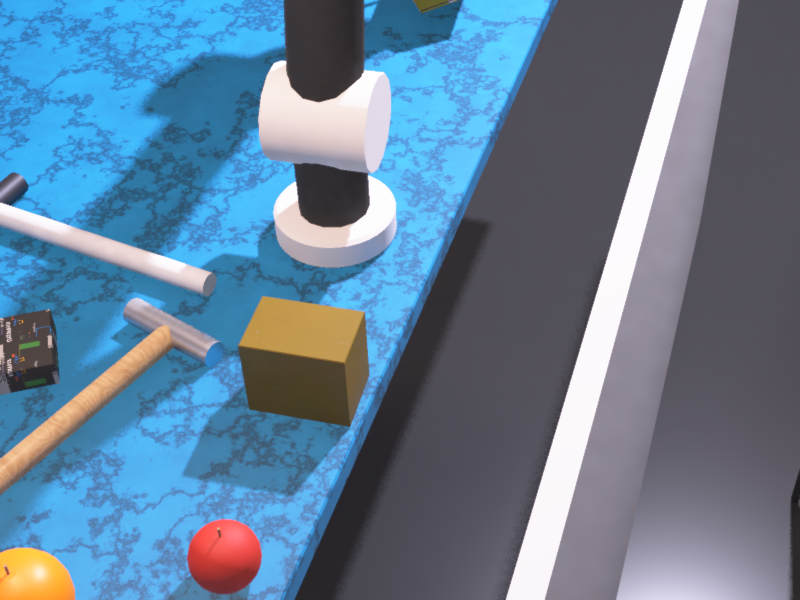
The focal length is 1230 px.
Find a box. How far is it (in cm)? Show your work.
Position in the image: (305, 360)
Edges: (295, 417), (312, 304)
Span in pixels = sqrt((312 - 295)**2 + (417 - 304)**2) = 114 px
True span ~ 10.6 cm
Distance from the camera = focal length * true span / span in pixels = 1230 * 10.6 / 114 = 114.4 cm
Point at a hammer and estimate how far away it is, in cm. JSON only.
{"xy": [111, 384], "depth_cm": 114.1}
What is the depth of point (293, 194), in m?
1.320
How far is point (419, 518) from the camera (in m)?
2.014
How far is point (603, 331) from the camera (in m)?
0.819
